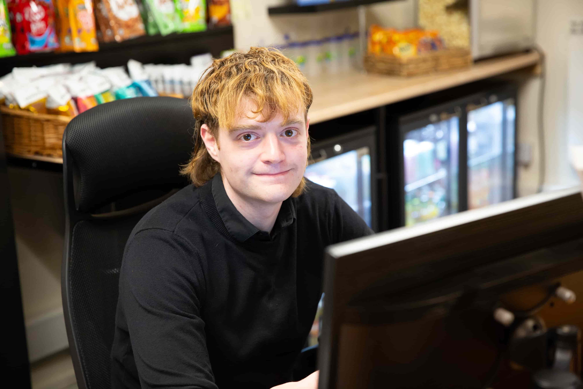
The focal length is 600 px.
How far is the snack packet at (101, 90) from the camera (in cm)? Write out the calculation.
Edges: (91, 72), (109, 101)
True size ≈ 10.6 cm
Size in the image = √((109 − 91)² + (101 − 72)²) = 34 px
Depth = focal length × true size ÷ size in the image = 600 × 10.6 ÷ 34 = 187.1 cm
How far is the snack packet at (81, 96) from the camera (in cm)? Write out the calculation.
Edges: (71, 76), (88, 109)
True size ≈ 11.3 cm
Size in the image = √((88 − 71)² + (109 − 76)²) = 37 px
Depth = focal length × true size ÷ size in the image = 600 × 11.3 ÷ 37 = 183.2 cm
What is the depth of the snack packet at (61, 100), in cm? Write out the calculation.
Edges: (61, 84), (61, 115)
True size ≈ 9.1 cm
Size in the image = 115 − 84 = 31 px
Depth = focal length × true size ÷ size in the image = 600 × 9.1 ÷ 31 = 176.1 cm
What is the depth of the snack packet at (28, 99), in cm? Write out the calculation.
Edges: (13, 95), (47, 95)
True size ≈ 10.0 cm
Size in the image = 47 − 13 = 34 px
Depth = focal length × true size ÷ size in the image = 600 × 10.0 ÷ 34 = 176.5 cm
